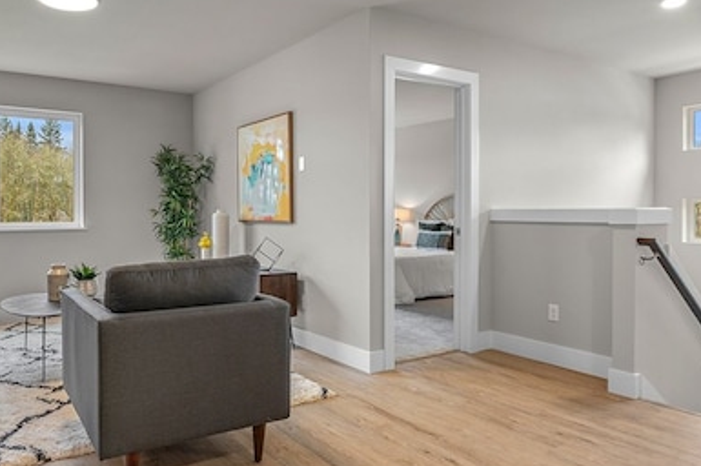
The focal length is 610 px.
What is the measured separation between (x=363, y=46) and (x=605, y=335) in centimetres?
248

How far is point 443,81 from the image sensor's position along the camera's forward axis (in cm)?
456

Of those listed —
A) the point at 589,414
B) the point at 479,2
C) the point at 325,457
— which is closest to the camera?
the point at 325,457

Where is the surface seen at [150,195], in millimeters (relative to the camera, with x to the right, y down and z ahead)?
(-2181, -397, 6530)

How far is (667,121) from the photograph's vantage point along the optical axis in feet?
20.5

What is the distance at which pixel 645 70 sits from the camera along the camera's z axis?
6000mm

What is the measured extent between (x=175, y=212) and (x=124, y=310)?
14.0 feet

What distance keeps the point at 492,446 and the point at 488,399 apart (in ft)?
2.52

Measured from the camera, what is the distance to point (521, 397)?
357 centimetres

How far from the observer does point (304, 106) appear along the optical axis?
473 centimetres

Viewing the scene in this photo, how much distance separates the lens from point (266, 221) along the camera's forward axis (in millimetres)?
5245

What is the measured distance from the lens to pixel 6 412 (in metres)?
2.97

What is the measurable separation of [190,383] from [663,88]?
572cm

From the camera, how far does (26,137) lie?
19.1ft

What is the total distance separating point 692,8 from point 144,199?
5.05 m

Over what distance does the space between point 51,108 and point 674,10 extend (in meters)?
5.26

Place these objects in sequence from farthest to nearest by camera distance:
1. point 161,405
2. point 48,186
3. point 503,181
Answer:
point 48,186, point 503,181, point 161,405

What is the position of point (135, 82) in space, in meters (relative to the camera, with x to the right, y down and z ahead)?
(-2.18, -1.50, 6.18)

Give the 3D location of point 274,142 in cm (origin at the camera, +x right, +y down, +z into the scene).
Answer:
(-64, -73, 507)

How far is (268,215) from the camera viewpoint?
5200 millimetres

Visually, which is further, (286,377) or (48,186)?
(48,186)

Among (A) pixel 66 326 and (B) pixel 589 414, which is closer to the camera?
(A) pixel 66 326

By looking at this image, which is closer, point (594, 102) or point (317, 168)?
point (317, 168)
